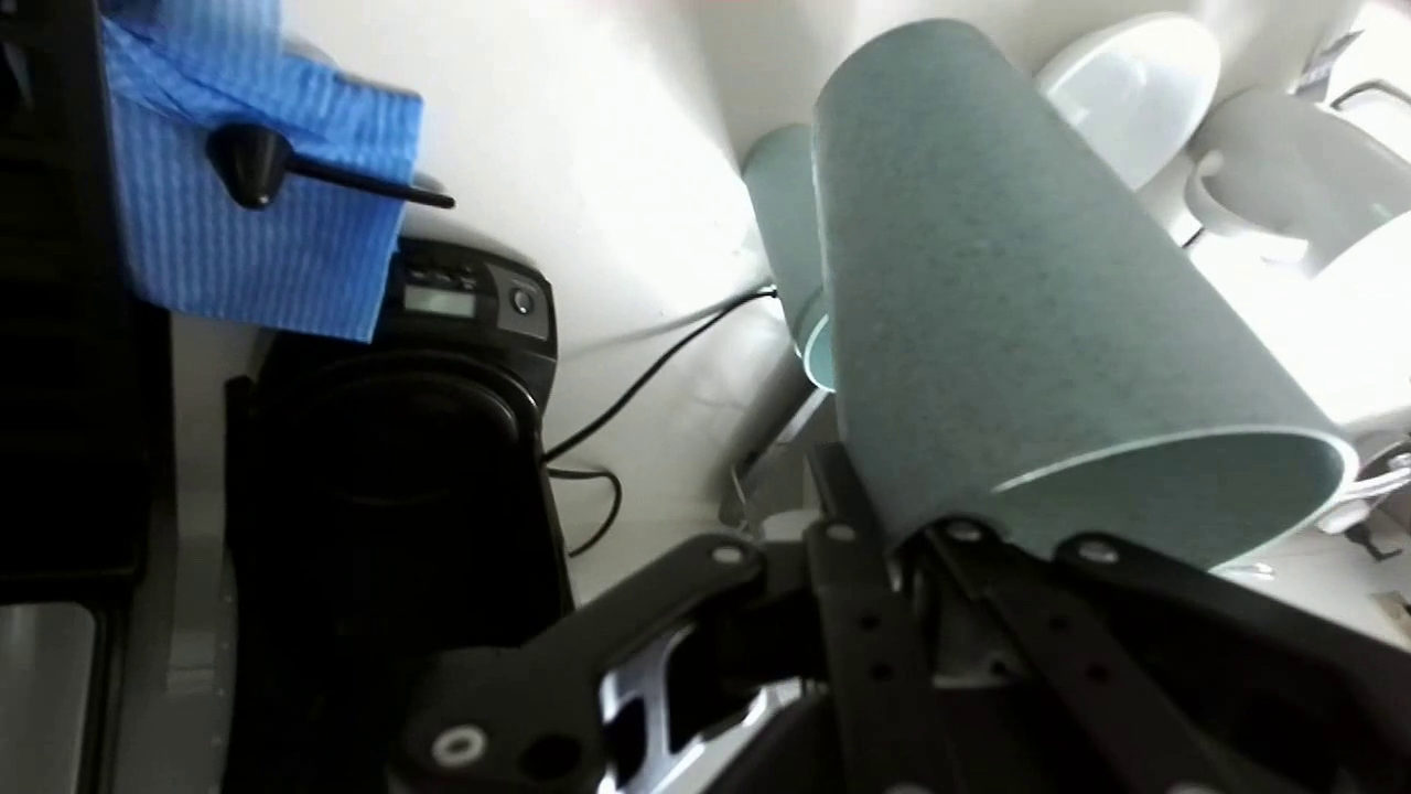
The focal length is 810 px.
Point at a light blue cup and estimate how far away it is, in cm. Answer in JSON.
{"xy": [1025, 276], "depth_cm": 13.6}
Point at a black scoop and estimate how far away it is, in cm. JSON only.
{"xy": [250, 167], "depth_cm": 35.1}
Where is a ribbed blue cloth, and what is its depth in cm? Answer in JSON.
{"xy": [276, 260], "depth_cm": 39.6}
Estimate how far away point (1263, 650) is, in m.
0.100
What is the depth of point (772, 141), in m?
0.459
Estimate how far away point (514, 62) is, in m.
0.380
